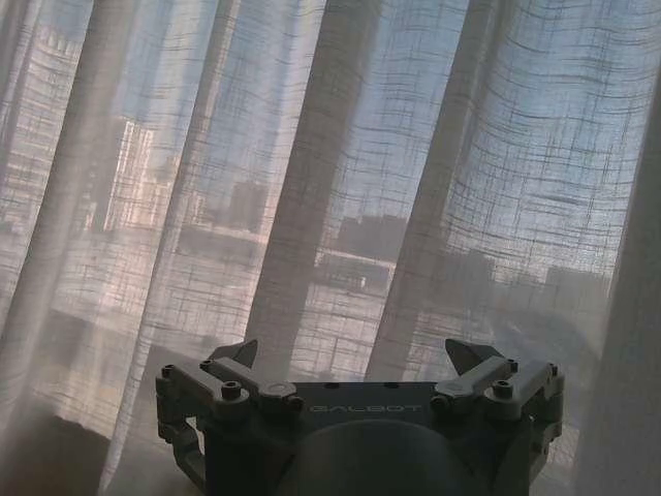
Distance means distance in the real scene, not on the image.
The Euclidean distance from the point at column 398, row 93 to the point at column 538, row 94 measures 14.2 cm.
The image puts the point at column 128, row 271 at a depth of 55.4 cm.
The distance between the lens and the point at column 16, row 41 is 64.3 cm.
